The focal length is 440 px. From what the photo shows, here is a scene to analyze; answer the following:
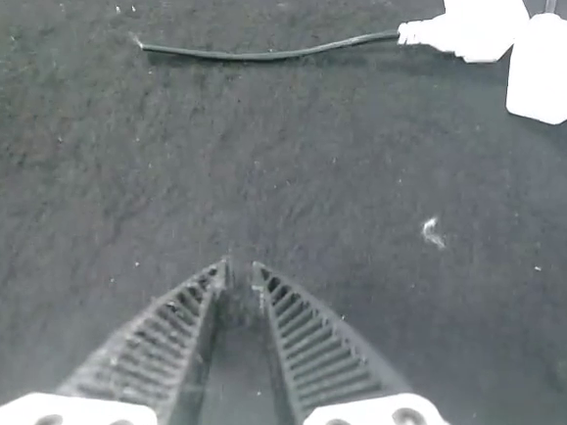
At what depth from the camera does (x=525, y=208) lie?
210mm

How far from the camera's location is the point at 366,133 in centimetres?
21.5

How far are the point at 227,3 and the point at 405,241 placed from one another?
5.97 inches

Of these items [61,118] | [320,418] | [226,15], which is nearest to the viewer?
[320,418]

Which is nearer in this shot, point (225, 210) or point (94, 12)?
point (225, 210)

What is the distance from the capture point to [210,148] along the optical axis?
20.7cm

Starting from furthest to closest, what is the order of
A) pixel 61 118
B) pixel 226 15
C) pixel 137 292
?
pixel 226 15 → pixel 61 118 → pixel 137 292

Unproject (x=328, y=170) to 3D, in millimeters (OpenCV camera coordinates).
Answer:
(21, -19, 208)

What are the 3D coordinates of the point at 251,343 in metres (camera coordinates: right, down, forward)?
(-0.013, 0.052, 0.176)

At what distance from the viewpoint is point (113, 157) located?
20.2 cm

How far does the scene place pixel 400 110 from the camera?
0.221 m

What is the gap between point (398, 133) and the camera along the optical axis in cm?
21.7

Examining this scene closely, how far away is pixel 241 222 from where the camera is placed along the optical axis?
0.647 ft

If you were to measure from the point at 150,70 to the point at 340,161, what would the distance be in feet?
0.339

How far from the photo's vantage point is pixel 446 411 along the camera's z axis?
0.181 m

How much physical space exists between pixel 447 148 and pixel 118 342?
0.177 m

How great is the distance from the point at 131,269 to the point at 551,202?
0.632ft

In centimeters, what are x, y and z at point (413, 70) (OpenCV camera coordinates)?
(6.6, -7.2, 22.8)

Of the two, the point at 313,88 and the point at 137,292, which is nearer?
the point at 137,292

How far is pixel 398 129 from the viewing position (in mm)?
217

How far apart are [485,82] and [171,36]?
16.0 cm

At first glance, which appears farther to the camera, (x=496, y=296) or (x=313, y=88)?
(x=313, y=88)

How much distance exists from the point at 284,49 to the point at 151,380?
0.184 m
